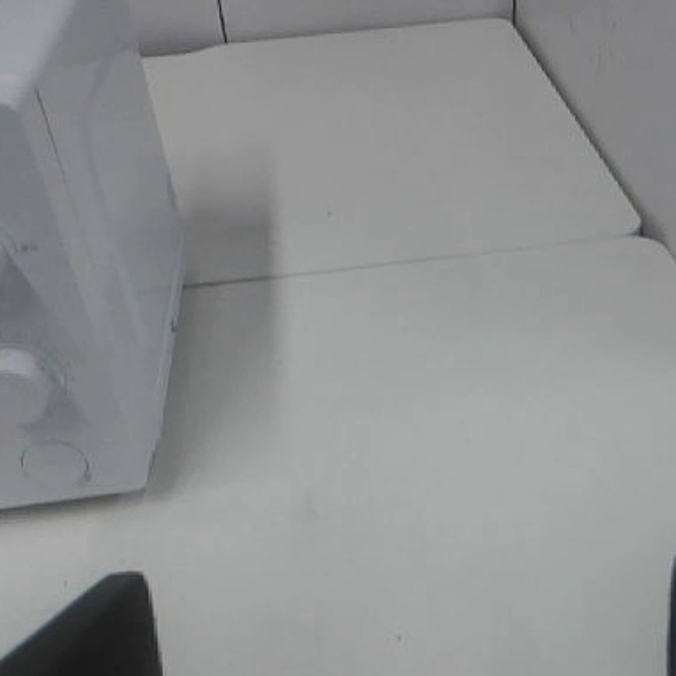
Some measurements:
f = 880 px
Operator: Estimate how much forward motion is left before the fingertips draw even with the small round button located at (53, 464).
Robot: Around 31 centimetres.
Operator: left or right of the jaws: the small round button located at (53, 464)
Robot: Left.
